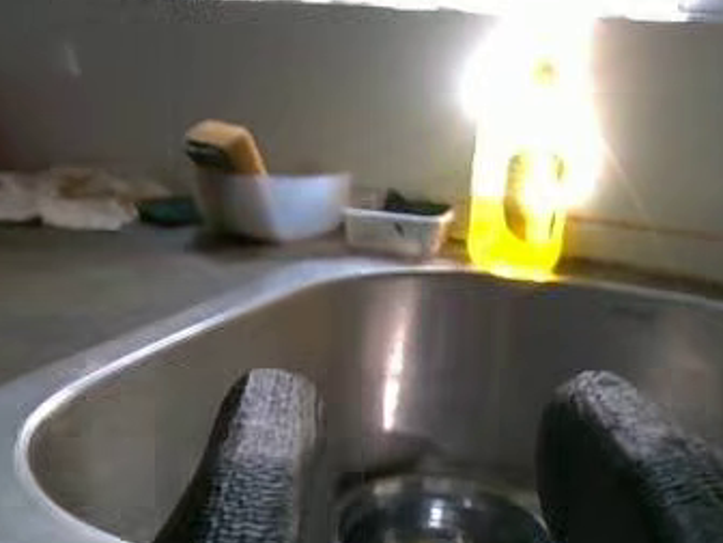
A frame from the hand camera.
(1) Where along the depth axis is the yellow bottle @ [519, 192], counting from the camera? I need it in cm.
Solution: around 65.8 cm
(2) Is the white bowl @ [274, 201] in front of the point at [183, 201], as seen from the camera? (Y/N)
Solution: Y
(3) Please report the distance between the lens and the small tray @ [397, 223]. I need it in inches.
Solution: around 27.2 in
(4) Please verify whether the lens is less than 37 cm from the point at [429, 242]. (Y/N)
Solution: N
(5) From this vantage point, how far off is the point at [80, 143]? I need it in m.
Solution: around 0.915 m
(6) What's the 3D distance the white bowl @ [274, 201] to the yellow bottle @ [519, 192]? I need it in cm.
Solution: around 18.9 cm
